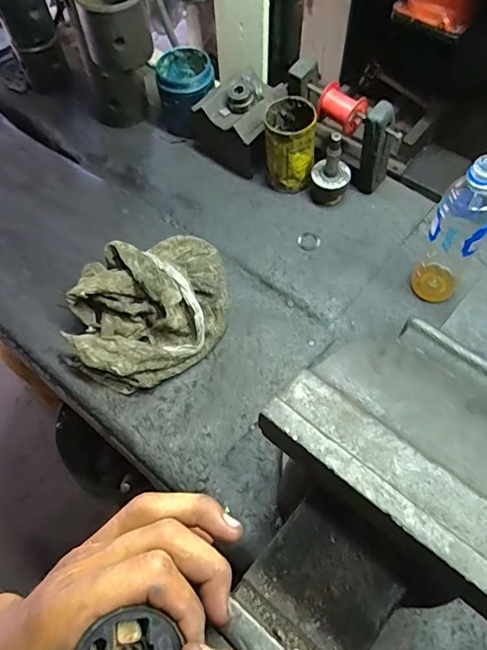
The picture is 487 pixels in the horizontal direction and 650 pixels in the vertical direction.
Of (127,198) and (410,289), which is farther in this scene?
(127,198)

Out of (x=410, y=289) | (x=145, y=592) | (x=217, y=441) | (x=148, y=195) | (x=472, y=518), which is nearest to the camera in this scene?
(x=145, y=592)

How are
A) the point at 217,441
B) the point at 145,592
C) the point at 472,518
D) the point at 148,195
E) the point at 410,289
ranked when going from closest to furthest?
the point at 145,592 → the point at 472,518 → the point at 217,441 → the point at 410,289 → the point at 148,195

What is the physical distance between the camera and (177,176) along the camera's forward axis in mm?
781

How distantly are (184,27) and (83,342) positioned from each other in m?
2.163

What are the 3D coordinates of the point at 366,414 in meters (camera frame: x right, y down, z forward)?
(0.078, 0.057, 0.287)

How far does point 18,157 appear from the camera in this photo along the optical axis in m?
0.834

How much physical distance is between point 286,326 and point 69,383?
0.981ft

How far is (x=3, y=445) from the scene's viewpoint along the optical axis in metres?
1.452

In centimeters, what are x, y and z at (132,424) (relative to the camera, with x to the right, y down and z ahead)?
(-13.8, 12.5, 57.3)

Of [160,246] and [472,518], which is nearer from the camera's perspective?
[472,518]

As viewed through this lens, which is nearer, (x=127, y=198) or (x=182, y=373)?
(x=182, y=373)

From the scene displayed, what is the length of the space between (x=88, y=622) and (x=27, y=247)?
2.149ft

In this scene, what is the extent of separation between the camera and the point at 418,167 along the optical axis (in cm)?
100.5

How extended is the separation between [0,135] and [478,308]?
849 millimetres

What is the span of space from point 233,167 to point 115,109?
0.809 ft

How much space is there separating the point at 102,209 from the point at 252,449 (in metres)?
0.455

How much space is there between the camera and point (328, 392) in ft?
0.967

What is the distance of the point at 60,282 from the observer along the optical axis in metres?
0.730

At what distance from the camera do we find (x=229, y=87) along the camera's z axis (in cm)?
74.0

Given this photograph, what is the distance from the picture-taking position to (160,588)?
0.198 metres

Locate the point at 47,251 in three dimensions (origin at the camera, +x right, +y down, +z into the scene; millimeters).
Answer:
(-305, -112, 734)

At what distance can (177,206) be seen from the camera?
0.757 metres
